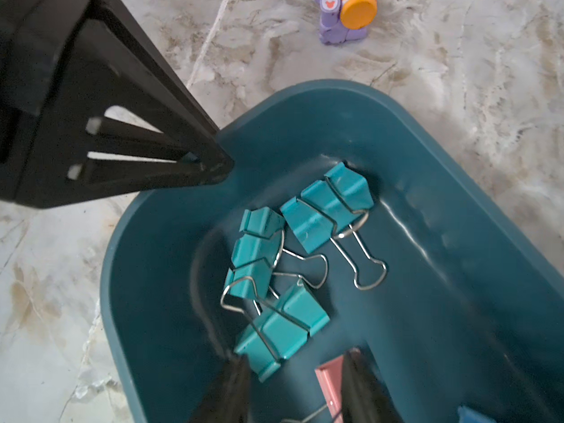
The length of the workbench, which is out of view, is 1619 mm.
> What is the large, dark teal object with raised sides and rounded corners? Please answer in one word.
Bin
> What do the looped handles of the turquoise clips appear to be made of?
They appear to be made of metal wire.
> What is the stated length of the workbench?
1619 mm
> Teleop check — nudging the hand 6.1 cm forward, would it still be short of the pink binder clip at (330, 376)?
no
> Hey, is the hand aimed at the pink binder clip at (330, 376) to within about 4 cm?
no
> what depth is the spot at (341, 2) at
20.7 cm
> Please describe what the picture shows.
The picture shows a dark teal bin holding several turquoise clips and a pink one on a marbled surface, with black gripper fingers in the foreground and part of a purple and orange object at the top.
